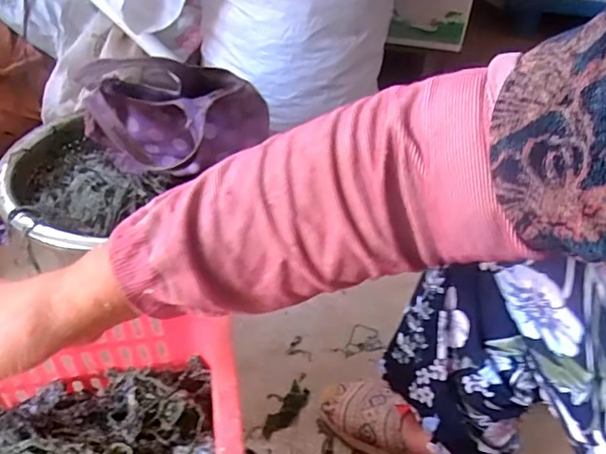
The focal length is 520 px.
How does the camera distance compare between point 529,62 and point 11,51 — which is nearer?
point 529,62

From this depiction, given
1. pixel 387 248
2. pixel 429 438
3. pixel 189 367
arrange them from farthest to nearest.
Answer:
pixel 429 438, pixel 189 367, pixel 387 248

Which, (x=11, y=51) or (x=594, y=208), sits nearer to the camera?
(x=594, y=208)

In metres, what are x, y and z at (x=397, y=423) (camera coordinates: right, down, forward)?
(0.108, 0.224, 0.593)

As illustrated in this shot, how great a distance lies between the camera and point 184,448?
0.404 metres

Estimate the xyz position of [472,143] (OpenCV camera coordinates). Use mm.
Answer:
(73, -36, 225)

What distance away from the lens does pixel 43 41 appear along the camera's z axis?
100.4 cm

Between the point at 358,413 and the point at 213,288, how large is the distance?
0.416m

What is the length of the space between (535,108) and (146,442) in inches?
14.60

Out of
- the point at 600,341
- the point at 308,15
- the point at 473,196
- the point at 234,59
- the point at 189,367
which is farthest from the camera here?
the point at 234,59

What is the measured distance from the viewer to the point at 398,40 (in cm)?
133.9

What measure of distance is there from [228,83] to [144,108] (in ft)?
0.417

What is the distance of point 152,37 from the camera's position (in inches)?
38.63

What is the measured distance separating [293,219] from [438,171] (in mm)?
76

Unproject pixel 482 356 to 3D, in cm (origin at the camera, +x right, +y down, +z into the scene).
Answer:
(14.3, 10.4, 41.4)

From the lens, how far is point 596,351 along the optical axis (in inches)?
13.54

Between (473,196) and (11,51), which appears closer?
(473,196)

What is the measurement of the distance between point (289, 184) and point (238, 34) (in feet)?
2.561

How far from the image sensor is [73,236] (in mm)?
697

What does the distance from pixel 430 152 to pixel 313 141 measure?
0.202ft

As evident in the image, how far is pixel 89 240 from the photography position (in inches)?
27.53

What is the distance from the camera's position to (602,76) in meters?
0.186

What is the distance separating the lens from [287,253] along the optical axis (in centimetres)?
27.3
